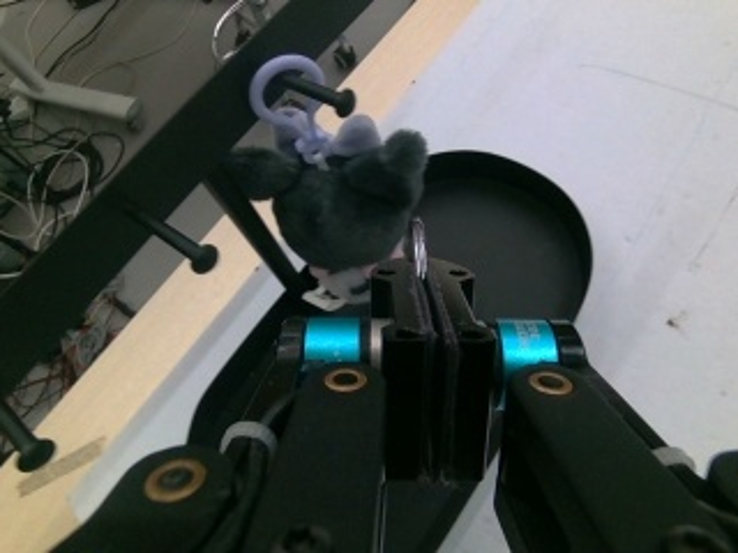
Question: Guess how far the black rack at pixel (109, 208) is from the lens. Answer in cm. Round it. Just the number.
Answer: 15

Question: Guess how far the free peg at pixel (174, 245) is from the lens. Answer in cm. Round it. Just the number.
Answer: 14

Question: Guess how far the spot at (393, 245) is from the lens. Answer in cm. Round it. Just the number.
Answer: 23

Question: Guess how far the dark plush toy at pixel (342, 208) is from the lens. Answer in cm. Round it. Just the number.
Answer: 21

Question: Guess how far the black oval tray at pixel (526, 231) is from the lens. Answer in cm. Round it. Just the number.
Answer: 33

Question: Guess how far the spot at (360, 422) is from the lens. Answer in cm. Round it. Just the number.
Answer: 6

